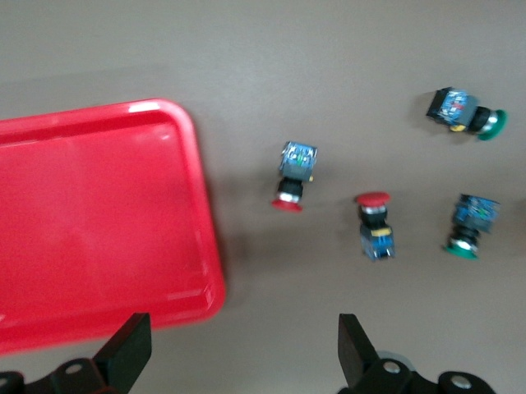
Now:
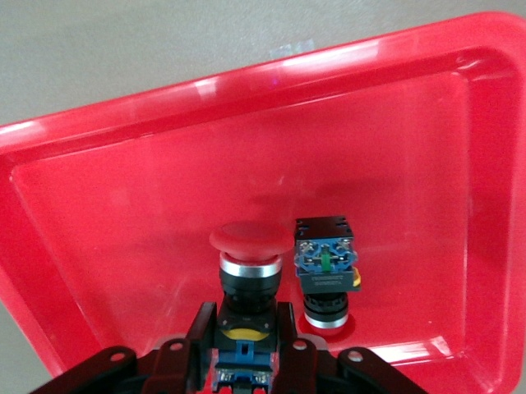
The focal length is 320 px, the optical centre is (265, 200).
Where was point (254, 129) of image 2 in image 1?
[71, 145]
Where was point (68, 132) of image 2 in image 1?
out of view
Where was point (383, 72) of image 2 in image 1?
[131, 121]
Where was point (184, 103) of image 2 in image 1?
[26, 128]
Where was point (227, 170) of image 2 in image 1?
[57, 166]
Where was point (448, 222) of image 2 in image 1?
[181, 201]
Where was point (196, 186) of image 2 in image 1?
[39, 175]
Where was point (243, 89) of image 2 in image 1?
[56, 123]
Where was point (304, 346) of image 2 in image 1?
on the gripper
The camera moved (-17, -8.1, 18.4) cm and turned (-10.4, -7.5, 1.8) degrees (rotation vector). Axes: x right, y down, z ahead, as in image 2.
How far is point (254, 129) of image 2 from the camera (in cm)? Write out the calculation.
Same point in image 1: (71, 145)
Lens distortion: small
Corrected for the turn = (71, 145) rotated by (10.4, 7.5, -1.8) degrees = (115, 94)
Parallax in x = 115 - 254 = -139 px
Pixels from centre = 115 - 265 = -150 px
Depth = (focal length * move right - pixels from centre * move ahead) / parallax = (320 * (-17) - (-150) * 18.4) / (-139) = (-5440 - (-2760)) / (-139) = -2680 / (-139) = 19.3 cm
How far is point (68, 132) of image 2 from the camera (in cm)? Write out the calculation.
Same point in image 1: out of view, so can't triangulate
Depth ≈ 17.0 cm
